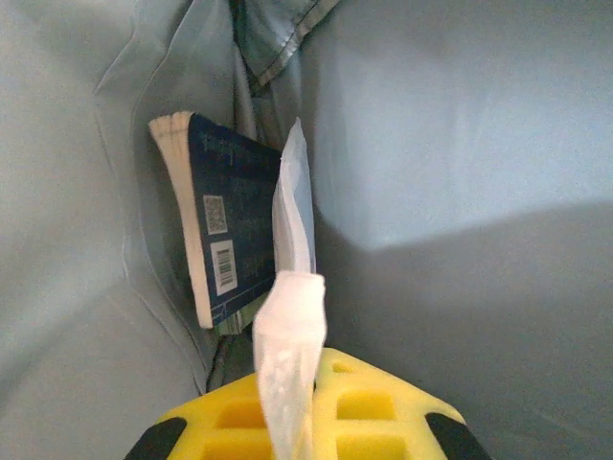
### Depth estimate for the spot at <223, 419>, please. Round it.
Roughly 3 inches

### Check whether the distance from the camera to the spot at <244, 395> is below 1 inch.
No

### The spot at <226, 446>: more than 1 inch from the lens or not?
Yes

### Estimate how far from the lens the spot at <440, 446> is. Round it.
Roughly 2 inches

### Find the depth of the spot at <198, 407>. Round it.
Roughly 3 inches

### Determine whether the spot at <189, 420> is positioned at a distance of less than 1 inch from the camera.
No

